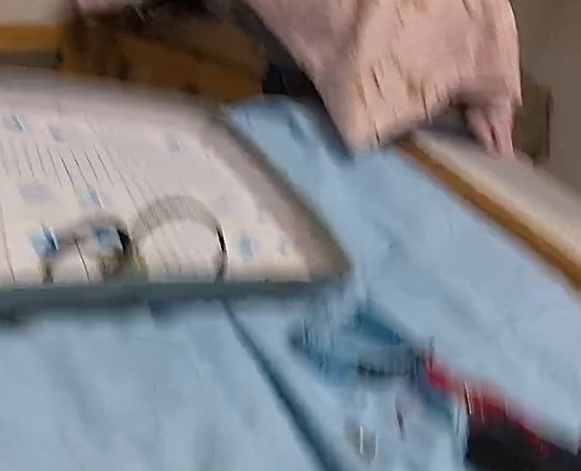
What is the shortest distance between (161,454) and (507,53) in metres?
0.75

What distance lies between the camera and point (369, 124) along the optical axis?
555mm

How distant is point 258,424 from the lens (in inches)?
9.44

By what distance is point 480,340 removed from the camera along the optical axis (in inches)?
13.65

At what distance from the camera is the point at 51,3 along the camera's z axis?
102.4 cm

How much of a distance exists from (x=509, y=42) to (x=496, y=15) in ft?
0.15

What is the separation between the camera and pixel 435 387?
11.71 inches

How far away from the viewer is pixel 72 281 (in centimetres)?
23.7

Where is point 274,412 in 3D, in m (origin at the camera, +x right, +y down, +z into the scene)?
(-0.007, 0.087, 0.252)

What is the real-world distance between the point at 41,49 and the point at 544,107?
2405mm

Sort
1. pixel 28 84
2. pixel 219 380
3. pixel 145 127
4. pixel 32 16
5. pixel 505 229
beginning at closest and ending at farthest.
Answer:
1. pixel 219 380
2. pixel 28 84
3. pixel 145 127
4. pixel 505 229
5. pixel 32 16

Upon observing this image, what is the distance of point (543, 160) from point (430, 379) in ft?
9.09

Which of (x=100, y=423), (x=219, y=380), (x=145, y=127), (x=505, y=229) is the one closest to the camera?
(x=100, y=423)

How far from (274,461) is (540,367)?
21.3 cm

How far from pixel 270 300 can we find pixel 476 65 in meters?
0.57

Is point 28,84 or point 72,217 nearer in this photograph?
point 72,217

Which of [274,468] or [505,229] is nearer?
[274,468]

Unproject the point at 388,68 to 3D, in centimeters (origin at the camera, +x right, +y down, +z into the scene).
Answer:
(11.3, -19.3, 58.0)

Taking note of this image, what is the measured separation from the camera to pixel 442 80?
25.64 inches

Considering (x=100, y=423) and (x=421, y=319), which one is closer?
(x=100, y=423)

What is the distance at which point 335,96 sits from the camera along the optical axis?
0.57 meters

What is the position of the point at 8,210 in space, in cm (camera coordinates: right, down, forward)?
(-16.8, -2.4, 29.4)

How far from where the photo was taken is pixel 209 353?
10.81 inches
